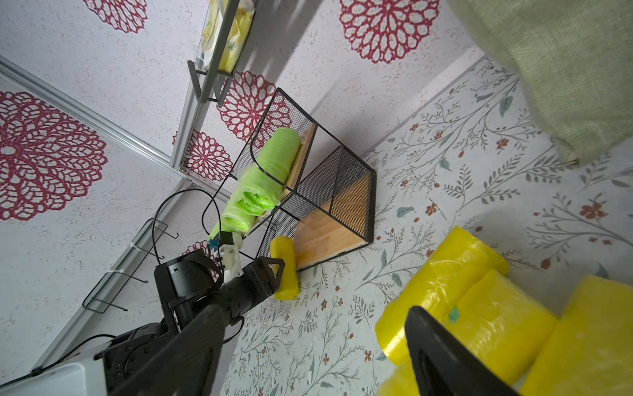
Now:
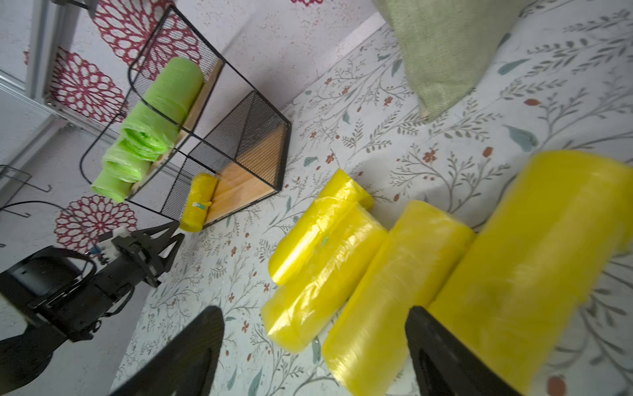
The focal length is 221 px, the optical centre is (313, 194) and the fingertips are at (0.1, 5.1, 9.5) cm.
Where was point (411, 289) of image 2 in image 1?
out of view
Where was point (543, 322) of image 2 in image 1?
out of view
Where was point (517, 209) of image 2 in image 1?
out of view
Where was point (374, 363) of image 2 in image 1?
out of view
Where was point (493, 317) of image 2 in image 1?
out of view
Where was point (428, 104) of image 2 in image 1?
[576, 146]
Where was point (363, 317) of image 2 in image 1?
out of view
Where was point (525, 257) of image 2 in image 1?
out of view
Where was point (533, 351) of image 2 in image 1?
out of view
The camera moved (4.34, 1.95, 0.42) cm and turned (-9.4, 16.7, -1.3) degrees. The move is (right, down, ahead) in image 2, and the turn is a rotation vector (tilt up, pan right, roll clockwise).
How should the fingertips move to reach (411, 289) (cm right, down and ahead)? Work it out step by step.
Same point in image 1: out of view, so can't triangulate
Depth by eye ≈ 14.8 cm
Right of the camera ≈ 6.5 cm
Down from the camera ≈ 6.0 cm
Offset = (right, down, depth) − fingertips = (6.5, 6.0, 14.8) − (0.1, 5.1, 9.5) = (6.4, 0.9, 5.3) cm
Would closing now pinch that exact spot? no
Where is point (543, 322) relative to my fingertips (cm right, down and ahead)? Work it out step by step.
Same point in image 1: out of view, so can't triangulate
Depth by eye ≈ 11.0 cm
Right of the camera ≈ 11.5 cm
Down from the camera ≈ 6.0 cm
Offset = (right, down, depth) − fingertips = (11.5, 6.0, 11.0) − (0.1, 5.1, 9.5) = (11.4, 0.9, 1.5) cm
Would closing now pinch that exact spot? no
